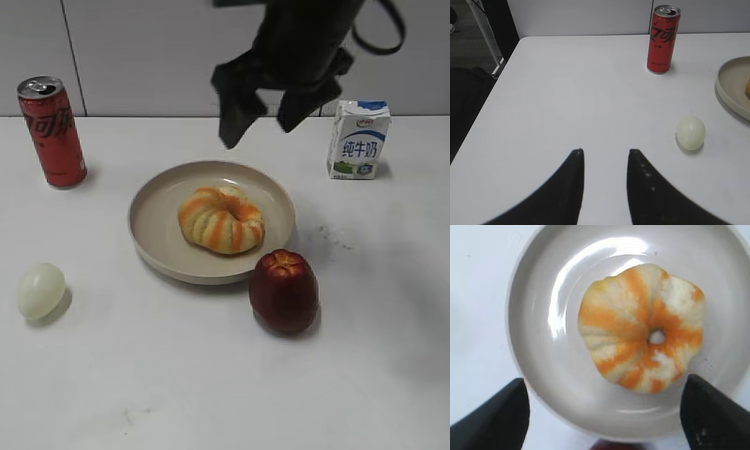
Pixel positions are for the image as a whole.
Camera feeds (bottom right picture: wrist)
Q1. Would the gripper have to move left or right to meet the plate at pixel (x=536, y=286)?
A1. Left

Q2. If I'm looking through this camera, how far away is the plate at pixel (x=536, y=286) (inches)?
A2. 10.5 inches

